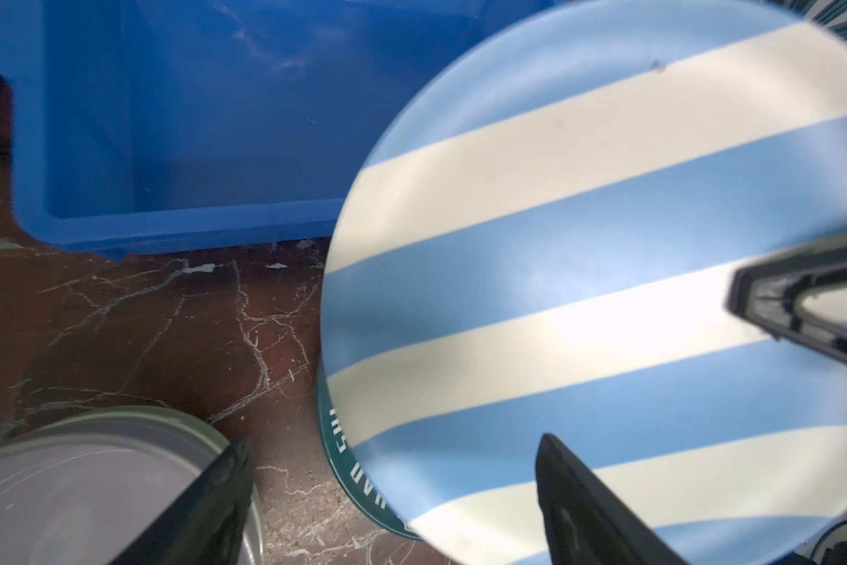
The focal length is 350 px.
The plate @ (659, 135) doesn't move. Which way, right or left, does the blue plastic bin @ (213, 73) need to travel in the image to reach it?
right
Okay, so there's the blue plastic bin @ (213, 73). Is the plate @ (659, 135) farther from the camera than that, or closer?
closer
